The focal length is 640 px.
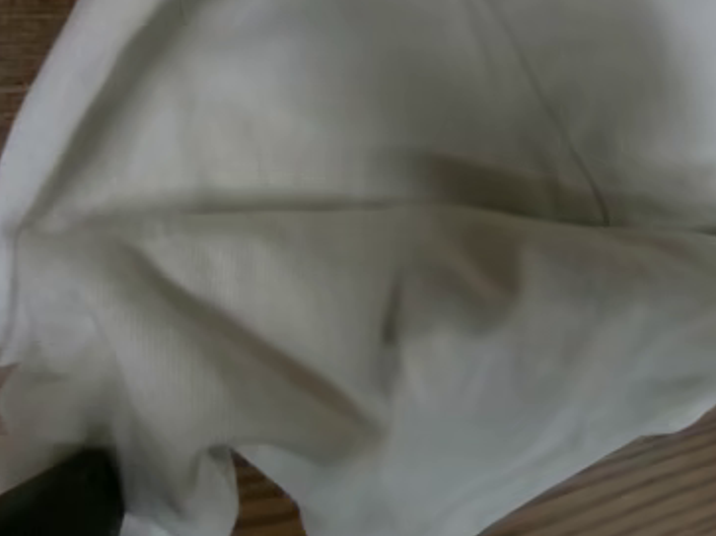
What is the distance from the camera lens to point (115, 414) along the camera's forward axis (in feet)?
0.356

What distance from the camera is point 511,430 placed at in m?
0.127

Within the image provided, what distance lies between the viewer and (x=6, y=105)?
106 mm

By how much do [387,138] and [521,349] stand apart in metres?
0.048

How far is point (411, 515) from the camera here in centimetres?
13.2

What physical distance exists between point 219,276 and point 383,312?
2.9cm

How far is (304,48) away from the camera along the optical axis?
0.370 feet

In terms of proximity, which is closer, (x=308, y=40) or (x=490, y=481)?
(x=308, y=40)

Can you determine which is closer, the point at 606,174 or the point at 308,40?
the point at 308,40

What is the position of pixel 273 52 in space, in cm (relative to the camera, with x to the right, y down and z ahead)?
(-1.4, -3.7, 11.2)

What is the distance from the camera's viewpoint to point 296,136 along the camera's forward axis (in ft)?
0.387

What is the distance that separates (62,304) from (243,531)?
0.069 metres

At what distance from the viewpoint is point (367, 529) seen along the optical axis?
5.14 inches

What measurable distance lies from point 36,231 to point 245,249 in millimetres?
32

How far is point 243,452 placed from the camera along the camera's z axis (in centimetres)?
11.2

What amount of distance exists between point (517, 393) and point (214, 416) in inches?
2.25

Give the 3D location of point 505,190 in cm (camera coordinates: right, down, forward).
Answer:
(3.2, -1.7, 13.5)

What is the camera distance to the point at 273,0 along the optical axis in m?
0.108

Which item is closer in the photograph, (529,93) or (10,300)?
(10,300)

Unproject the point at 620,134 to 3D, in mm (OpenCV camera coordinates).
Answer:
(61, -31, 141)

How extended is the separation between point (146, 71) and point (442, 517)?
0.104 metres
